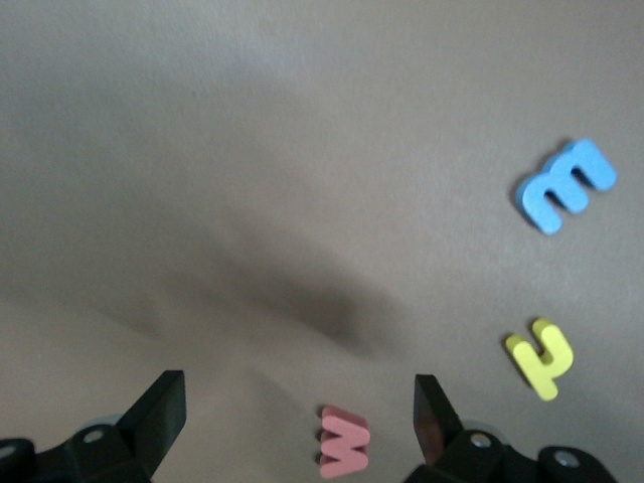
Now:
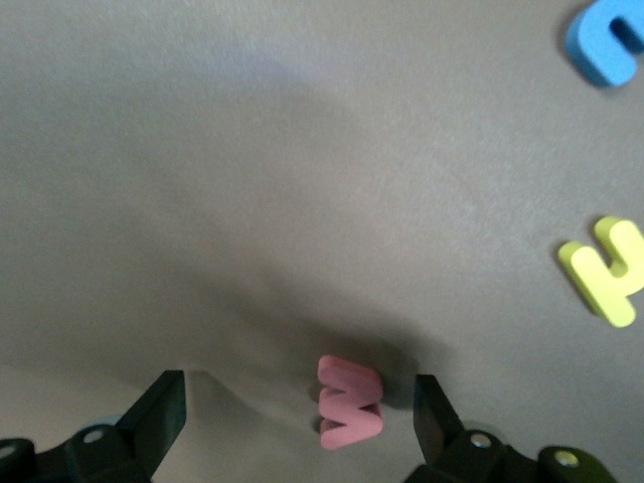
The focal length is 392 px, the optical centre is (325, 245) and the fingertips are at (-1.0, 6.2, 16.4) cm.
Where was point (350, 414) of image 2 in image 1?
[344, 452]
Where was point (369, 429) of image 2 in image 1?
[358, 464]
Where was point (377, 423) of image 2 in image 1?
[365, 460]
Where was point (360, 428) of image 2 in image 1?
[351, 463]
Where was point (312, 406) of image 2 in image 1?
[315, 444]
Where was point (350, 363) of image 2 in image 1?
[346, 415]
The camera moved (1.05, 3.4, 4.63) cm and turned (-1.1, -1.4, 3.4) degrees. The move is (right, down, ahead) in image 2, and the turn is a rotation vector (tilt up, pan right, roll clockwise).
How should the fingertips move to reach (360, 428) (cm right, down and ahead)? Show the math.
Match in image 1: (351, 463)
Lens distortion: small
With the camera's turn undone = (351, 463) rotated by (1.1, 1.4, -3.4) degrees = (373, 452)
Parallax in y = 452 − 428 = 24 px
Pixels from centre = 452 − 245 = 207 px
Depth = (focal length × move down − pixels from centre × move ahead) ÷ parallax = (392 × 3.4 − 207 × 4.63) ÷ 24 = (1332.8 − 958.41) ÷ 24 = 374.39 ÷ 24 = 15.6 cm
Right of the camera = (x − centre x) × depth ÷ focal length = (360 − 325) × 15.6 ÷ 392 = 1.4 cm
Down from the camera = (y − centre y) × depth ÷ focal length = (428 − 245) × 15.6 ÷ 392 = 7.3 cm
From the fingertips = (right, down, depth) − fingertips = (1.4, 7.3, 15.6) − (-1.0, 6.2, 16.4) = (2.4, 1.1, -0.8) cm
Between the fingers? maybe
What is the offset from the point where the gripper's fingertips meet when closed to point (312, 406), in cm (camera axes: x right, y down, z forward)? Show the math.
Match in image 1: (315, 444)
Lens distortion: small
With the camera's turn undone = (315, 444) rotated by (1.1, 1.4, -3.4) degrees = (336, 435)
Parallax in y = 435 − 406 = 29 px
Pixels from centre = 435 − 245 = 190 px
Depth = (focal length × move down − pixels from centre × move ahead) ÷ parallax = (392 × 3.4 − 190 × 4.63) ÷ 29 = (1332.8 − 879.7) ÷ 29 = 453.1 ÷ 29 = 15.6 cm
Right of the camera = (x − centre x) × depth ÷ focal length = (312 − 325) × 15.6 ÷ 392 = -0.5 cm
Down from the camera = (y − centre y) × depth ÷ focal length = (406 − 245) × 15.6 ÷ 392 = 6.4 cm
From the fingertips = (right, down, depth) − fingertips = (-0.5, 6.4, 15.6) − (-1.0, 6.2, 16.4) = (0.5, 0.2, -0.8) cm
Between the fingers? yes
